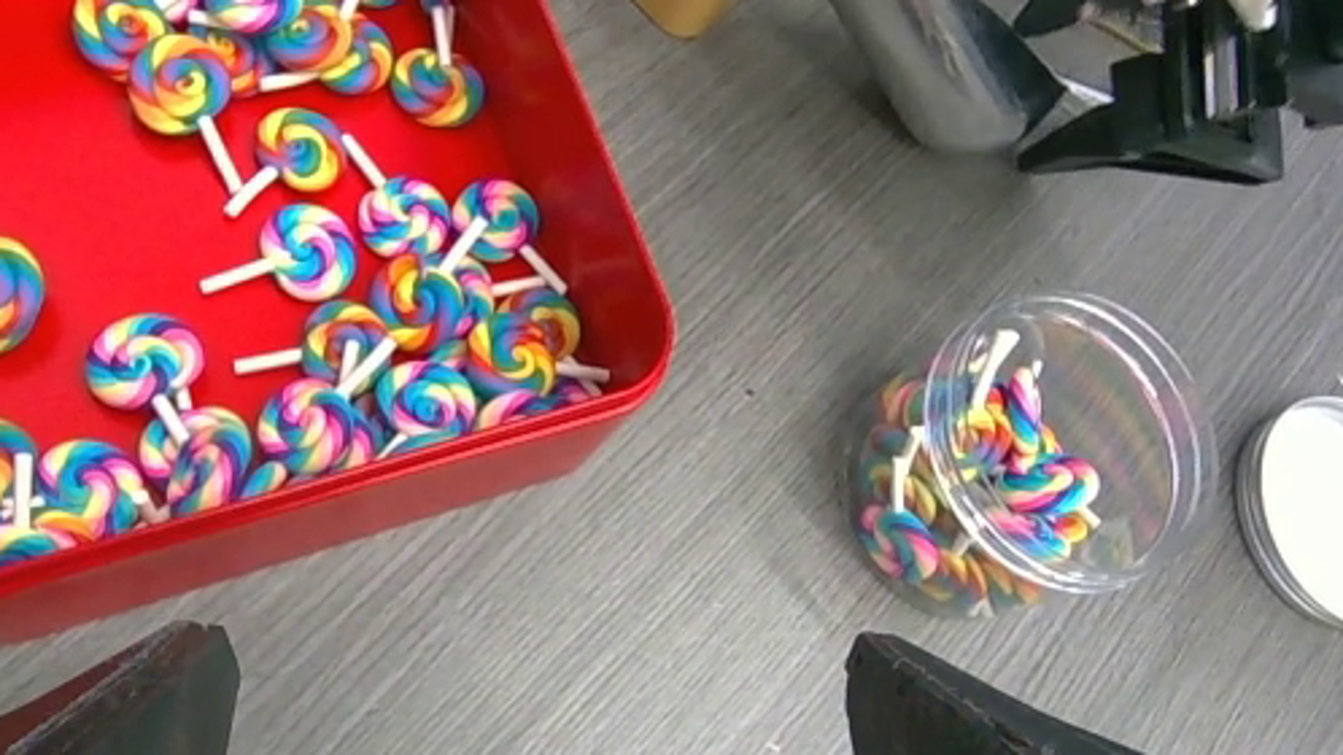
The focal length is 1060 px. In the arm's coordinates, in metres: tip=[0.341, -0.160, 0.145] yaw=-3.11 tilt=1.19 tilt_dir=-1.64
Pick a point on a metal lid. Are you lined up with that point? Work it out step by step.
Metal lid: pixel (1328, 478)
Going straight down, the gripper lands at: (414, 742)
Error right in the image ≈ 0.327 m
Error up in the image ≈ 0.102 m
Image right, in the arm's axes = (cos(yaw), sin(yaw)) = (cos(-3.11), sin(-3.11)) = (-1.000, -0.032)
Image up, in the arm's axes = (-sin(yaw), cos(yaw)) = (0.032, -1.000)
Move = error right × image right + error up × image up = 0.327 × (-1.000, -0.032) + 0.102 × (0.032, -1.000) = (-0.324, -0.112) m
Target = tip + move = (0.341, -0.160) + (-0.324, -0.112) = (0.017, -0.272) m
Length of the move = √((-0.324)² + (-0.112)²) = 0.343 m
Lined up (within 0.02 m)? 0.343 ≥ 0.02, so no
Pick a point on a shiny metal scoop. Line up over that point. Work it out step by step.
Shiny metal scoop: pixel (969, 87)
Going straight down, the gripper lands at: (414, 742)
Error right in the image ≈ 0.160 m
Error up in the image ≈ 0.203 m
Image right, in the arm's axes = (cos(yaw), sin(yaw)) = (cos(-3.11), sin(-3.11)) = (-1.000, -0.032)
Image up, in the arm's axes = (-sin(yaw), cos(yaw)) = (0.032, -1.000)
Move = error right × image right + error up × image up = 0.160 × (-1.000, -0.032) + 0.203 × (0.032, -1.000) = (-0.154, -0.208) m
Target = tip + move = (0.341, -0.160) + (-0.154, -0.208) = (0.187, -0.368) m
Length of the move = √((-0.154)² + (-0.208)²) = 0.259 m
Lined up before moving (within 0.02 m)? 0.259 ≥ 0.02, so no
